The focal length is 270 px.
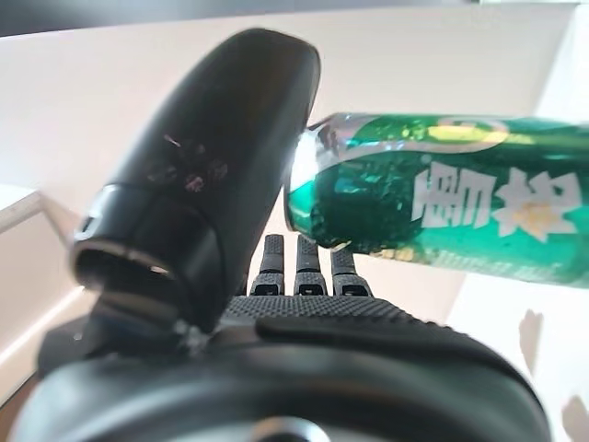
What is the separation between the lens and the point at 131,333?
49mm

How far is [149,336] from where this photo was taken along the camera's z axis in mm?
49

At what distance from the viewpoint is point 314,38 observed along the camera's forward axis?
256 mm

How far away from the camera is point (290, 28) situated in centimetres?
26.0

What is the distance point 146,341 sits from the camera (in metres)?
0.05

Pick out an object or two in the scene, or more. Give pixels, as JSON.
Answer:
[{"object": "can", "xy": [442, 212]}]
